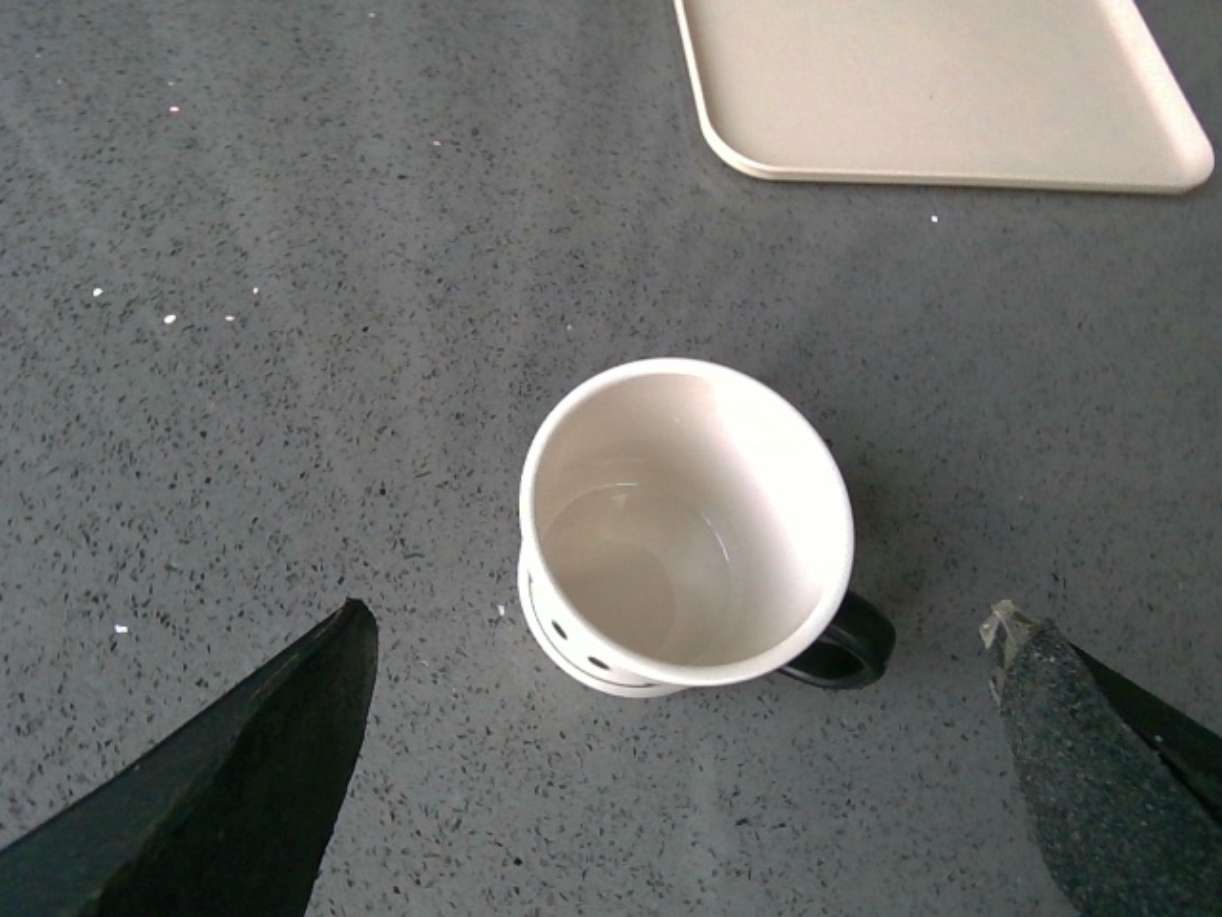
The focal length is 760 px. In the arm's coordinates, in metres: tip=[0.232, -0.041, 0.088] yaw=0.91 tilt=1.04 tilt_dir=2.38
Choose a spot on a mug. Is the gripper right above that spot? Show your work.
Mug: at (684, 562)
Going straight down, the gripper lands at: (534, 786)
Gap right in the picture ≈ 0.050 m
Gap up in the picture ≈ 0.078 m
Picture right, in the arm's axes = (cos(yaw), sin(yaw)) = (cos(0.91), sin(0.91)) = (0.614, 0.790)
Picture up, in the arm's axes = (-sin(yaw), cos(yaw)) = (-0.790, 0.614)
Move = gap right · picture right + gap up · picture up = 0.050 · (0.614, 0.790) + 0.078 · (-0.790, 0.614) = (-0.031, 0.087) m
Target = tip + move = (0.232, -0.041) + (-0.031, 0.087) = (0.201, 0.046) m
Length of the move = √((-0.031)² + 0.087²) = 0.092 m
Lined up (within 0.02 m)? 0.092 ≥ 0.02, so no
